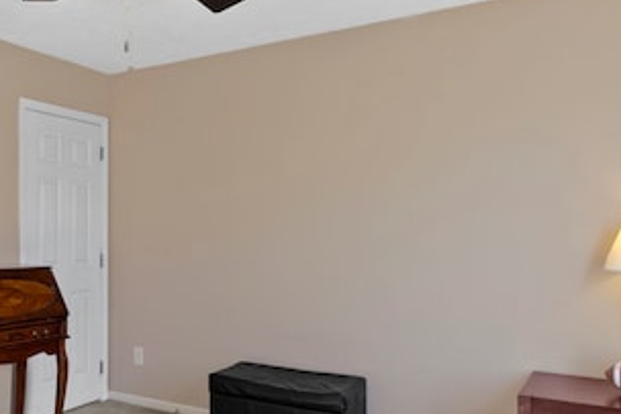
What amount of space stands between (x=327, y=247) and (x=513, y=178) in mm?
1034

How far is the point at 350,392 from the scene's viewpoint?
3326 millimetres

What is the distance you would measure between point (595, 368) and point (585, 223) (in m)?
0.66

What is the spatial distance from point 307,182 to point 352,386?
118cm

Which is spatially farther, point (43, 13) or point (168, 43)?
point (168, 43)

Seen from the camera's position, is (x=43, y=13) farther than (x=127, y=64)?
No

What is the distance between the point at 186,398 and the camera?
4.11 meters

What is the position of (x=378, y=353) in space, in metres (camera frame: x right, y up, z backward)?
(0.35, -0.82, -3.60)

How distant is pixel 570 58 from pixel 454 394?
5.69 feet

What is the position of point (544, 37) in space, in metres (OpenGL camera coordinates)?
(1.08, 0.81, -3.31)

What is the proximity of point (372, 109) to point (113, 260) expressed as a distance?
210cm

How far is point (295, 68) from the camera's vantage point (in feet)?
12.6

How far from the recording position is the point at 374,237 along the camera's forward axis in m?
3.62

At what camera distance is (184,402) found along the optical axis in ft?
13.5

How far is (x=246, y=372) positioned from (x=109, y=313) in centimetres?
133

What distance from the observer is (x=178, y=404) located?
13.5 feet

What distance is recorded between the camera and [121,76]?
4398mm

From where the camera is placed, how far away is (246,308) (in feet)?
13.0

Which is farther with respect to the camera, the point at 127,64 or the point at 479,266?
the point at 127,64

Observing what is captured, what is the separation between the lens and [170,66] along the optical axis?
4237mm

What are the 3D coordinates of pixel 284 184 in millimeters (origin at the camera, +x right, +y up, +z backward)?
(-174, 133, -3856)
